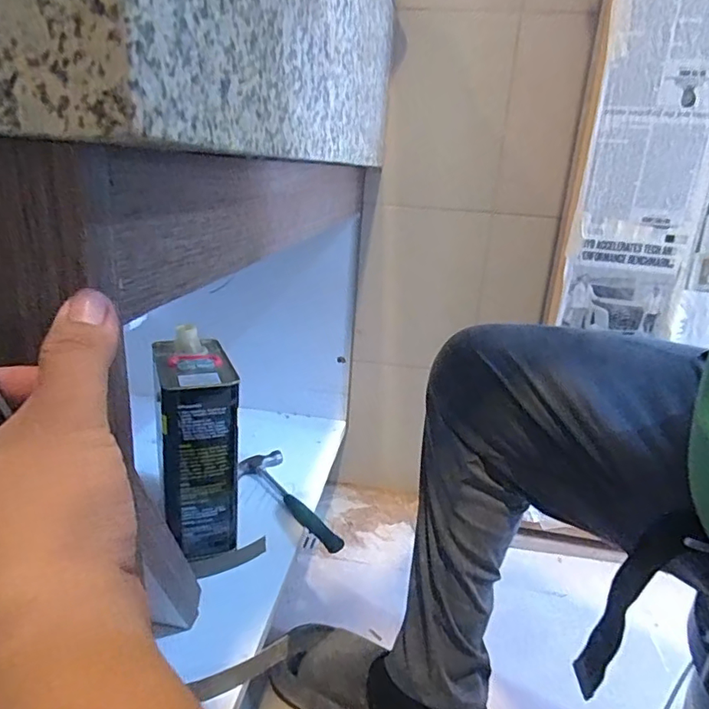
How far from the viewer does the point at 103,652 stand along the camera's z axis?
12.9cm

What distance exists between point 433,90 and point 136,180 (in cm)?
79.2

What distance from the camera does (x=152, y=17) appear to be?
178 millimetres

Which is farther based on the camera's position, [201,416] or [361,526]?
[361,526]

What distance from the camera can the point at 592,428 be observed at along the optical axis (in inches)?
18.82

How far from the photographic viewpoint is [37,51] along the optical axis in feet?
0.564

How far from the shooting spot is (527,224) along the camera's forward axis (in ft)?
3.059

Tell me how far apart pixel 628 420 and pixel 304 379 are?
68.9 cm

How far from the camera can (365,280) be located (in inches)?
40.50

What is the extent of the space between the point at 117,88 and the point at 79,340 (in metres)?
0.087

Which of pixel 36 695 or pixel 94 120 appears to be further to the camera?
pixel 94 120

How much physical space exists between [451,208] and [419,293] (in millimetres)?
167

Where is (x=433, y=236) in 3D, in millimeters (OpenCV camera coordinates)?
(146, -218, 981)

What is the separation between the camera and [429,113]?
2.988 ft

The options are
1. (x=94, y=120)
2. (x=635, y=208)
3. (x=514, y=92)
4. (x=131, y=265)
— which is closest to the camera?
(x=94, y=120)

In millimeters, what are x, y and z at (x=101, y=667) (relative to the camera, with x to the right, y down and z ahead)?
(-61, 75, 124)

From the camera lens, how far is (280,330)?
3.371 ft

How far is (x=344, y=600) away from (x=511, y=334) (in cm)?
53.3

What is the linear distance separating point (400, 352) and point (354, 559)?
1.314ft

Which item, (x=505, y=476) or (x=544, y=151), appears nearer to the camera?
(x=505, y=476)

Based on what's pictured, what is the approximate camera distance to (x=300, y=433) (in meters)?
1.031

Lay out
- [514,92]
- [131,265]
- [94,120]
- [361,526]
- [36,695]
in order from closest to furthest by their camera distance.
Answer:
[36,695] → [94,120] → [131,265] → [514,92] → [361,526]

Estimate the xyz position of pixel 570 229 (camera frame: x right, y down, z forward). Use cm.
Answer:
(32.8, -18.9, 80.5)
